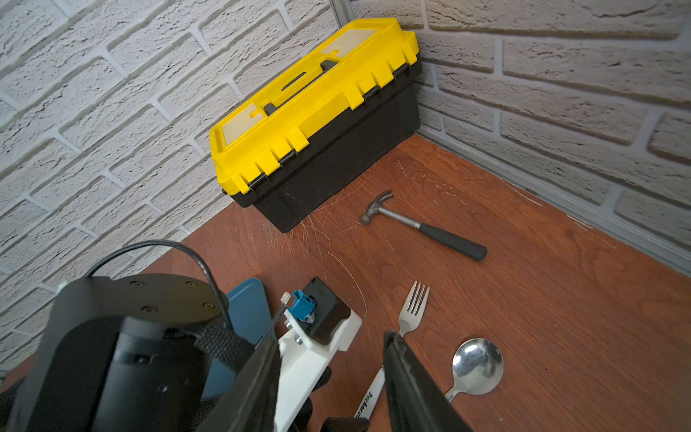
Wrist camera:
- What's the distance between pixel [263, 228] and pixel [530, 330] in cm?
- roughly 44.1 centimeters
- What depth would a depth sensor at the camera report for pixel [263, 228] in cm?
- roughly 50.7 centimeters
- Give me the direct distance from pixel [252, 324] to pixel [335, 133]. Use cm.
- roughly 29.9 centimeters
- Which of these is closer to the viewer: pixel [530, 330] or pixel [57, 158]?
- pixel [530, 330]
- Is distance camera to pixel [161, 92] smaller than 80 centimeters? Reply YES or NO.
- YES
